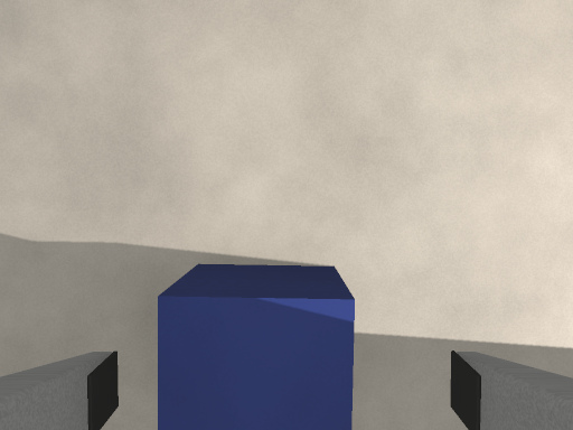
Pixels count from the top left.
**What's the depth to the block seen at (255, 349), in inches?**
5.1in

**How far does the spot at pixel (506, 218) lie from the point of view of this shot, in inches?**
7.3in

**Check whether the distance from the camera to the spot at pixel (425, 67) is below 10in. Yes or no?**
Yes

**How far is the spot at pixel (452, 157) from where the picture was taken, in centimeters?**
18.3cm

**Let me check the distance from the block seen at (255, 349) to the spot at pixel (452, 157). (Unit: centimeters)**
11.4cm

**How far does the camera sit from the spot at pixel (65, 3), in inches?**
7.1in

